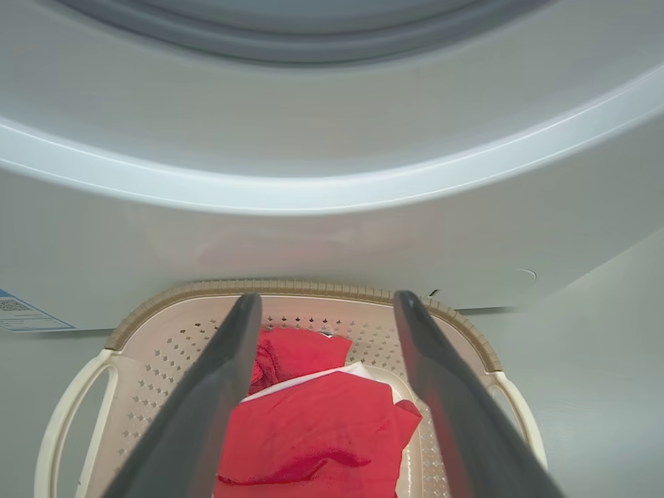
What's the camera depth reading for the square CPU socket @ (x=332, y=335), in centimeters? This photo doesn't show any square CPU socket.
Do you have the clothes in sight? yes
